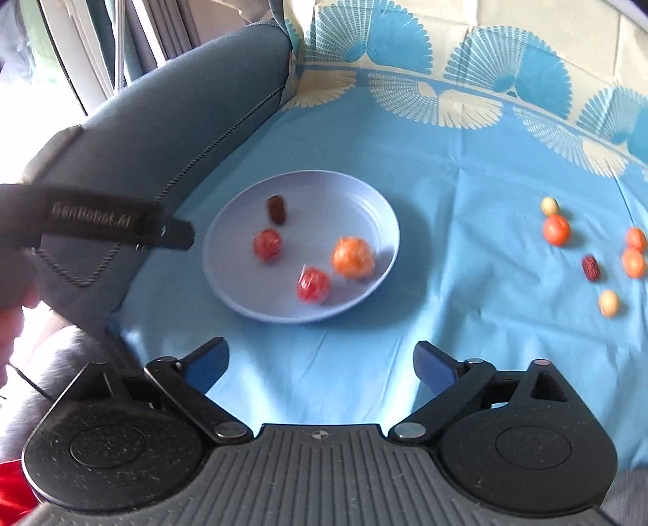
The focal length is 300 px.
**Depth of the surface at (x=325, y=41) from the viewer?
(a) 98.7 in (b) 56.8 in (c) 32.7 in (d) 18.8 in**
(d)

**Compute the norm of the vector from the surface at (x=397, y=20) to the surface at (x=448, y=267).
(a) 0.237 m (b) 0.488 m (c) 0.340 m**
(b)

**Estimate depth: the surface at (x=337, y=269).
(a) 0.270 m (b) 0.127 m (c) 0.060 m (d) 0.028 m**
(a)

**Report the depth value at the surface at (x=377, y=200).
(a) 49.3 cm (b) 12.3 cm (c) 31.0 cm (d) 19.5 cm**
(c)

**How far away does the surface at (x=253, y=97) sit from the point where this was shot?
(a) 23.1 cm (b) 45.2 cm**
(b)

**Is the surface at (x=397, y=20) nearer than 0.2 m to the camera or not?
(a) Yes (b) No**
(b)

